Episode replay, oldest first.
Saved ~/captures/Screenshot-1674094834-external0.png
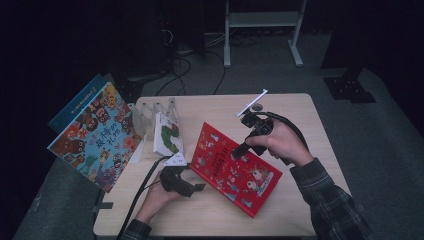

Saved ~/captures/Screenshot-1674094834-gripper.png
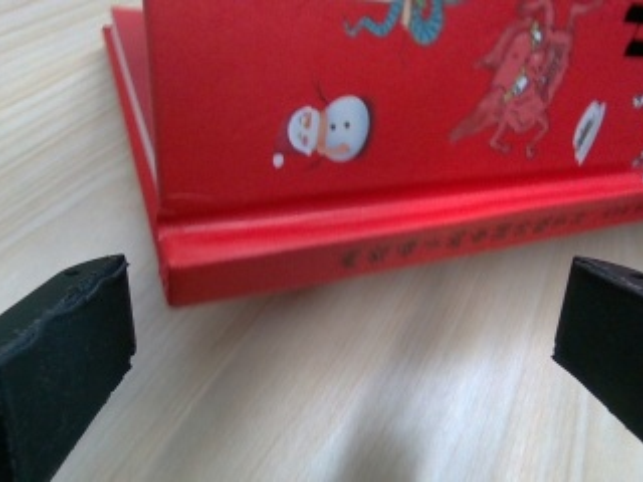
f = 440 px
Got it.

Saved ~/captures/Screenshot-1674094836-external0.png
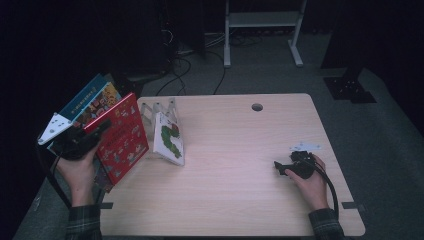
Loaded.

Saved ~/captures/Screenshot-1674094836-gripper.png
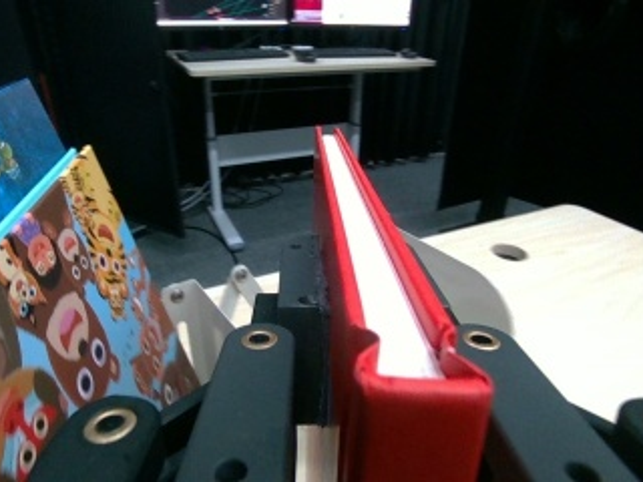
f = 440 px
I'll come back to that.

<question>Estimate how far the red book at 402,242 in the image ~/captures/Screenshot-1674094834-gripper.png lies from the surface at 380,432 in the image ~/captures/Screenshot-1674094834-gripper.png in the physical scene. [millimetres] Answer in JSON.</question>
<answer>{"answer_mm": 66}</answer>
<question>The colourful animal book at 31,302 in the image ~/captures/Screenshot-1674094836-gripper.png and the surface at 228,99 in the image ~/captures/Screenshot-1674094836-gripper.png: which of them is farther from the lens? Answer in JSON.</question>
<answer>{"answer": "surface at 228,99 in the image ~/captures/Screenshot-1674094836-gripper.png"}</answer>
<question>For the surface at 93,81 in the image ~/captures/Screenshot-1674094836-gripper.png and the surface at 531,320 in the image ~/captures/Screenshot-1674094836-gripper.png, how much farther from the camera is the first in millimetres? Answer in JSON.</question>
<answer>{"answer_mm": 1061}</answer>
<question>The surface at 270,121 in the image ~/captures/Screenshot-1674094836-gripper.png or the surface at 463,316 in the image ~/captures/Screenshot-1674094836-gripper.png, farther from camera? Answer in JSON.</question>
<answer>{"answer": "surface at 270,121 in the image ~/captures/Screenshot-1674094836-gripper.png"}</answer>
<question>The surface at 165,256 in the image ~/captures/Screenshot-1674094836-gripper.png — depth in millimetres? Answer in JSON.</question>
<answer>{"answer_mm": 1849}</answer>
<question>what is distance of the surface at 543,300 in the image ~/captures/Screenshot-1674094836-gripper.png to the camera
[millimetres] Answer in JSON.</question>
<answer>{"answer_mm": 550}</answer>
